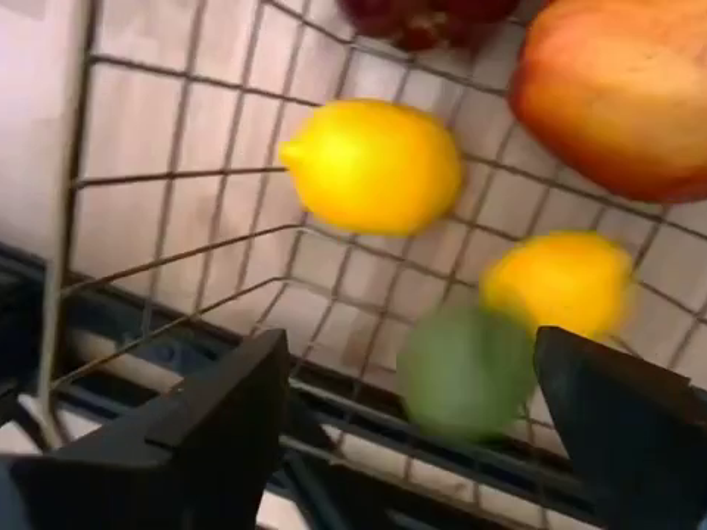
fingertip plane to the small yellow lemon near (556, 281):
5.8 centimeters
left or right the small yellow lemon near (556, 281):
right
